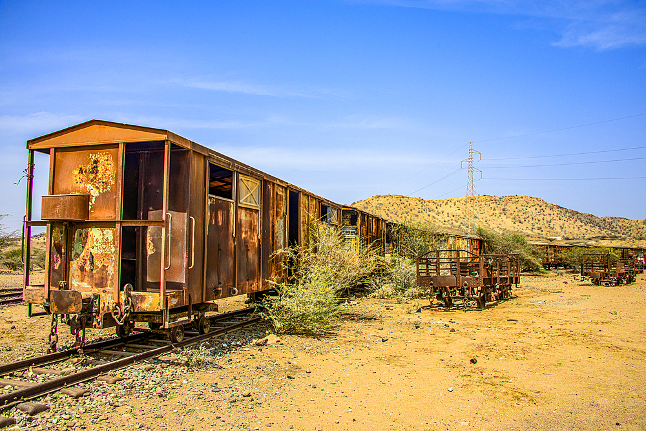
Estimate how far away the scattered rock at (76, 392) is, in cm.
508.6
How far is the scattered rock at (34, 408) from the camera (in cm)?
463.3
